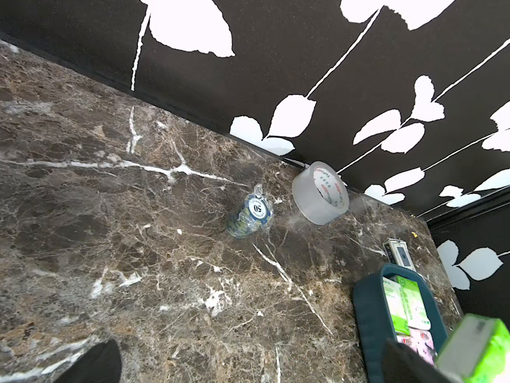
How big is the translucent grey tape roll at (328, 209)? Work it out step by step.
Actual size ≈ 9.3 cm
Edge pixels: (304, 170), (335, 217)
Apparent size = √((335 − 304)² + (217 − 170)²) = 56 px
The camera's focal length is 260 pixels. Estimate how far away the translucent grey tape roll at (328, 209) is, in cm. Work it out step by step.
Distance = focal length × actual size / apparent size = 260 × 9.3 / 56 = 43.2 cm
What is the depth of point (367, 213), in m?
0.602
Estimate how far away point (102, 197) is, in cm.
27.2
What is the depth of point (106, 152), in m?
0.296
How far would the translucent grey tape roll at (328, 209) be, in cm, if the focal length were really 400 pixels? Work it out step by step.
Distance = focal length × actual size / apparent size = 400 × 9.3 / 56 = 66.4 cm
